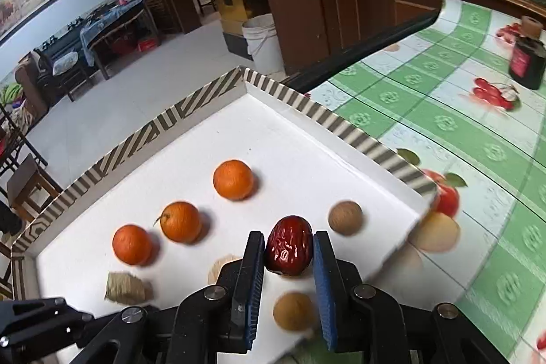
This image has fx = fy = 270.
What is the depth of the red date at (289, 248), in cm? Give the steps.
True size ≈ 2.7 cm
Endpoints: (284, 276), (296, 215)
Apparent size = sqrt((296 - 284)^2 + (276 - 215)^2) = 62 px
Depth = focal length * true size / apparent size = 270 * 2.7 / 62 = 11.8 cm
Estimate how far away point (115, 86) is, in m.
2.57
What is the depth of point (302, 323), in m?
0.14
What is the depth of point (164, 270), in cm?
18.3
